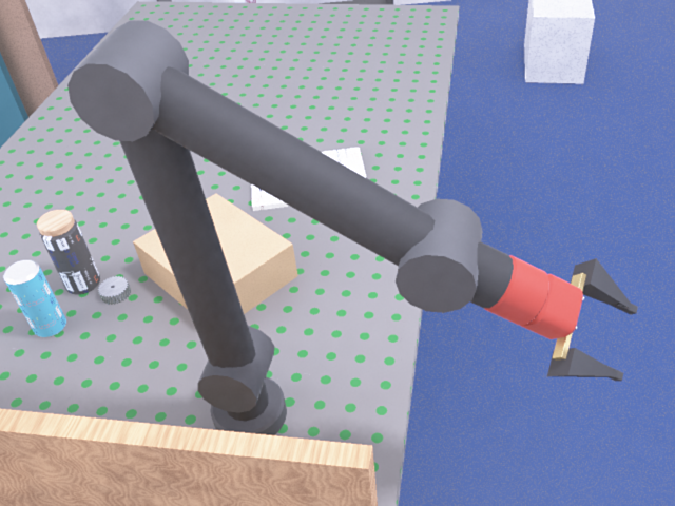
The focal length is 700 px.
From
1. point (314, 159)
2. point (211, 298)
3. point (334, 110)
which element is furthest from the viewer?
point (334, 110)

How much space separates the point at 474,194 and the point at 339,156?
1172 millimetres

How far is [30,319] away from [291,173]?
0.694 m

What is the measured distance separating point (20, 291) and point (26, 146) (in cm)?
64.9

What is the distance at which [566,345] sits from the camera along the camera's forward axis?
0.742 metres

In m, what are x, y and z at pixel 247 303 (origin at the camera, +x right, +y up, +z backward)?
(-0.151, -0.084, -1.191)

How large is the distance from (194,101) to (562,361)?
1.512 ft

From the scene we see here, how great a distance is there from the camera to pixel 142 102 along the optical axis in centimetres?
64.2

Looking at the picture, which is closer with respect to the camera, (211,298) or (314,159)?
(314,159)

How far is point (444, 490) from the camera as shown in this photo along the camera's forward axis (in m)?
1.715

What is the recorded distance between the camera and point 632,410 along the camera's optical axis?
1833mm

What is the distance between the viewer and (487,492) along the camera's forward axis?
1700 millimetres

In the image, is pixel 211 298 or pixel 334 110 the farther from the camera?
pixel 334 110

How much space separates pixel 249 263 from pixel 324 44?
0.954m

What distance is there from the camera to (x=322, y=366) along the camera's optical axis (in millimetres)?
1103

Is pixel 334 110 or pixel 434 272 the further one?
pixel 334 110

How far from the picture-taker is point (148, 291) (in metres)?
1.260

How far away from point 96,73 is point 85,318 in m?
0.686

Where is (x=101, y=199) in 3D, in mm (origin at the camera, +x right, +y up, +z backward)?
(-484, 110, -1473)

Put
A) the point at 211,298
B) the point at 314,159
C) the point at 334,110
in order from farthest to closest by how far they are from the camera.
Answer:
the point at 334,110, the point at 211,298, the point at 314,159

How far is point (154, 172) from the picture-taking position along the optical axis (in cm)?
71.5

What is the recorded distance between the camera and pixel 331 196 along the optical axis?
0.680 m

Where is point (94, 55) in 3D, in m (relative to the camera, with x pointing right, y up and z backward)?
(-0.217, 0.177, -0.642)
